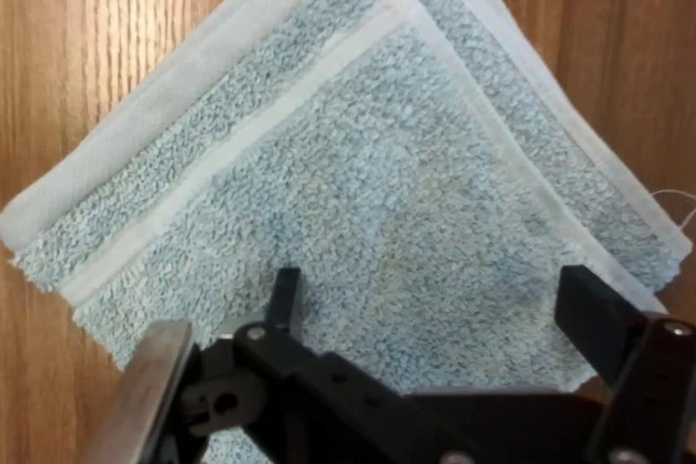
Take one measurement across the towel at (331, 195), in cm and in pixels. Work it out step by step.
Actual size ≈ 22.8 cm
Edges: (19, 195), (650, 195)
Size in the image = 650 − 19 = 631 px
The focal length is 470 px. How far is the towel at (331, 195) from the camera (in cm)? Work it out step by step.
Depth = focal length × actual size ÷ size in the image = 470 × 22.8 ÷ 631 = 17.0 cm
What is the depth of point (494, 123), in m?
0.166
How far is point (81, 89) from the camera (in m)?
0.162
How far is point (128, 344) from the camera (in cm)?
17.4
